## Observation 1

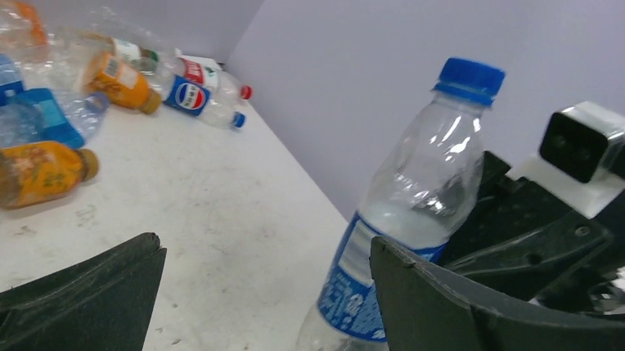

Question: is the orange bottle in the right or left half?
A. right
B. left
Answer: B

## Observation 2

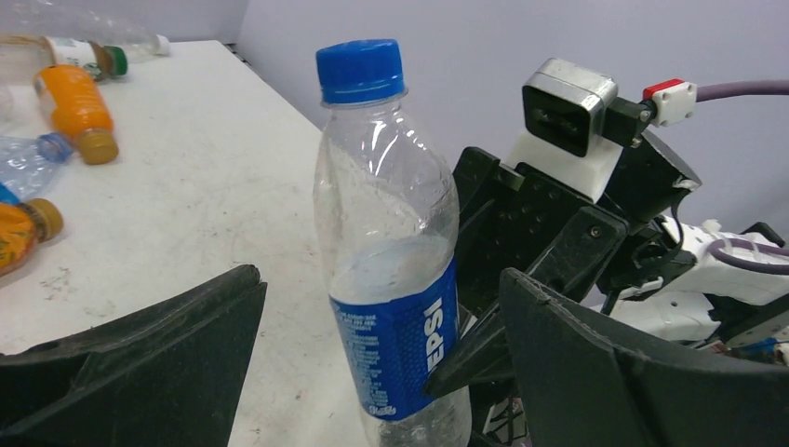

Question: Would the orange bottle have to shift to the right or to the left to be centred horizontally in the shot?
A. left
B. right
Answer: B

